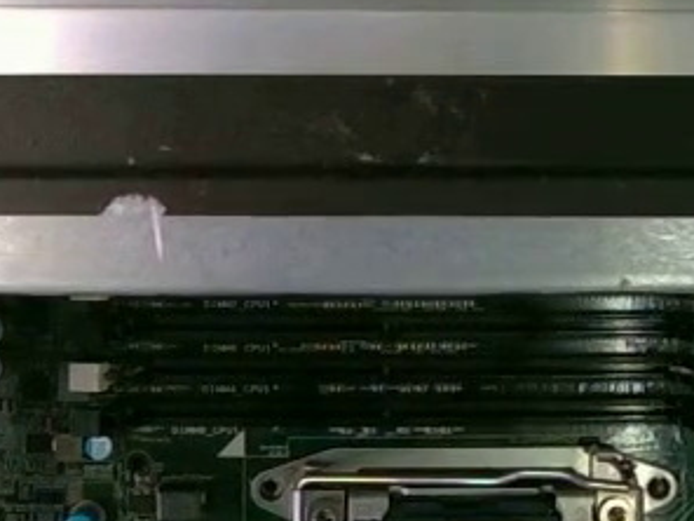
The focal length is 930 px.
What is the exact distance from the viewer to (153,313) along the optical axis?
22.2 centimetres

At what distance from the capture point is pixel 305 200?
0.256ft

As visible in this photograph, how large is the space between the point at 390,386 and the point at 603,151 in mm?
154

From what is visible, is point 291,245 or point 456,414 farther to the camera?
point 456,414

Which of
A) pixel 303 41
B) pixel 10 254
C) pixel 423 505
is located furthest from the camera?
pixel 303 41

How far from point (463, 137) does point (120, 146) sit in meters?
0.03

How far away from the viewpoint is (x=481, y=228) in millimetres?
79

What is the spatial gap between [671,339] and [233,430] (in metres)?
0.11

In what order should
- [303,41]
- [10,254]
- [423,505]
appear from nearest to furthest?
[10,254] < [423,505] < [303,41]

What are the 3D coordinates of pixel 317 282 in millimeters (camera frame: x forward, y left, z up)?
(79, 3, -2)

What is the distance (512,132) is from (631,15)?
0.652ft

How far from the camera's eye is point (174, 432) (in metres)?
0.23

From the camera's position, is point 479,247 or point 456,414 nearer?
point 479,247

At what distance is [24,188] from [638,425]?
0.625 feet

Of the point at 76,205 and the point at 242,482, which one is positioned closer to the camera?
the point at 76,205

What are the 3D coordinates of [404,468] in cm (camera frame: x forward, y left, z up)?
(22.8, -1.3, -4.9)

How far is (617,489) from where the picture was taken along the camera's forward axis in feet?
0.75

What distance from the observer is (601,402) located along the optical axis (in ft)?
0.76

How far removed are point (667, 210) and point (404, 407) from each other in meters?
0.15

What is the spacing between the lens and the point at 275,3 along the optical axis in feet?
0.82

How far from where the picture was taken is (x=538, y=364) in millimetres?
231

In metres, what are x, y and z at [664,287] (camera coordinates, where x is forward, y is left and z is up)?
(0.081, -0.027, -0.002)

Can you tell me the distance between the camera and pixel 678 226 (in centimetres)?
8.1
